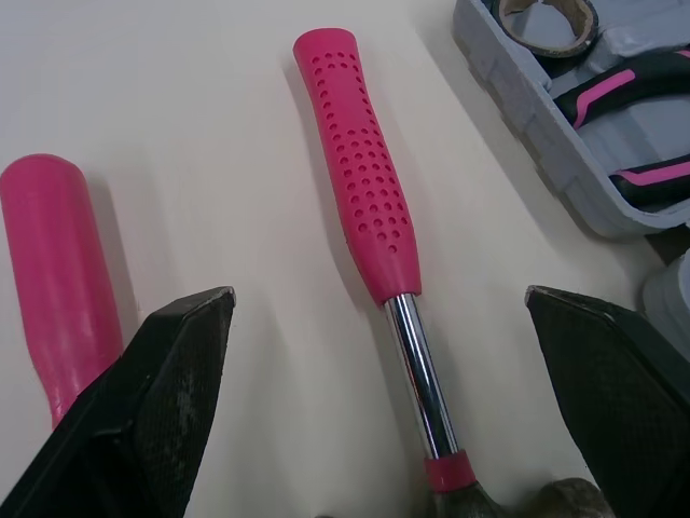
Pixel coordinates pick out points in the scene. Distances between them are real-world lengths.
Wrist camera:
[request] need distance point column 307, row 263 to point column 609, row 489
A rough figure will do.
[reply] 4 inches
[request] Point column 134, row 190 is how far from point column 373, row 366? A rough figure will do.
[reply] 4 inches
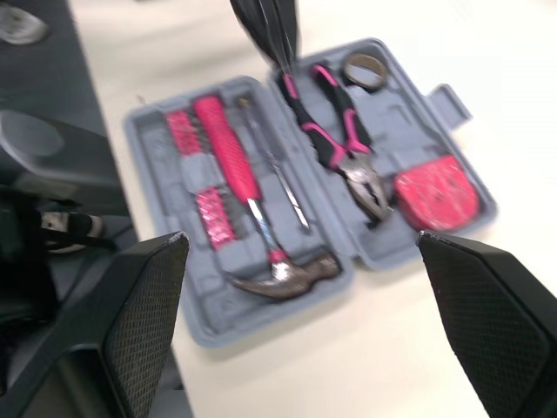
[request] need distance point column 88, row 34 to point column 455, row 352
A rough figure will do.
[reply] 16 inches
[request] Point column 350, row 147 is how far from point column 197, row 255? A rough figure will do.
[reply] 6 inches
